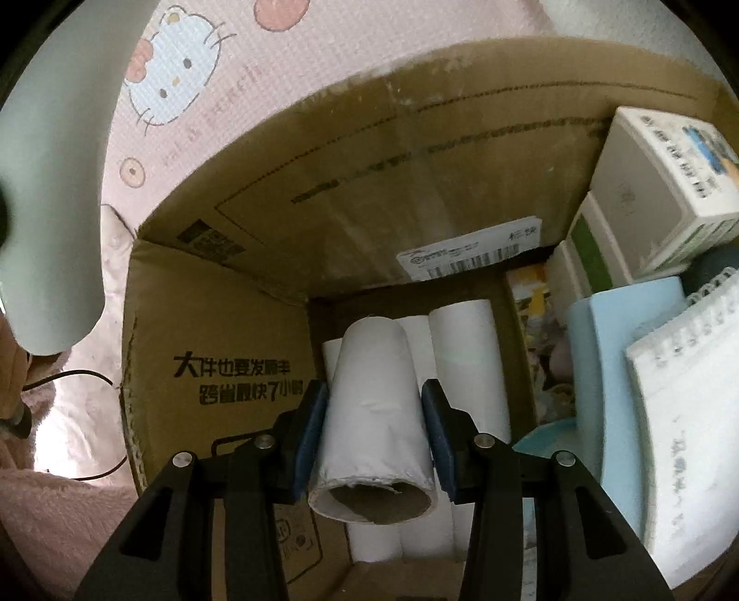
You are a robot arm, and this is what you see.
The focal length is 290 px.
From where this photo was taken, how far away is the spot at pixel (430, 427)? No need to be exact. 9 cm
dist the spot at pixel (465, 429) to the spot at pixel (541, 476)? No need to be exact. 3 cm
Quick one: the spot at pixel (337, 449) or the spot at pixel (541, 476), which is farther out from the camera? The spot at pixel (337, 449)
